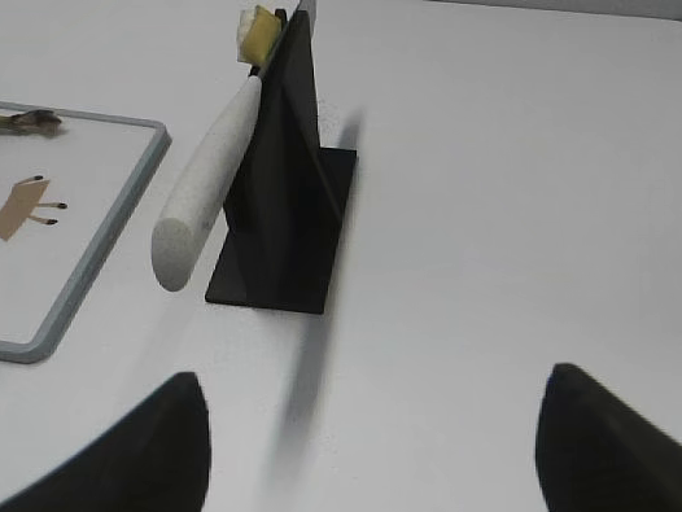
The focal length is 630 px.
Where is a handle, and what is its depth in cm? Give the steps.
Position in the image: (205, 174)
Endpoints: (183, 170), (227, 190)
Apparent size = sqrt((227 - 183)^2 + (190 - 170)^2) = 48 px
True size ≈ 2.1 cm
Distance from the camera = focal length * true size / apparent size = 630 * 2.1 / 48 = 27.6 cm
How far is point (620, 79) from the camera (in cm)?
60.5
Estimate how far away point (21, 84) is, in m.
0.57
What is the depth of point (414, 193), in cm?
50.9
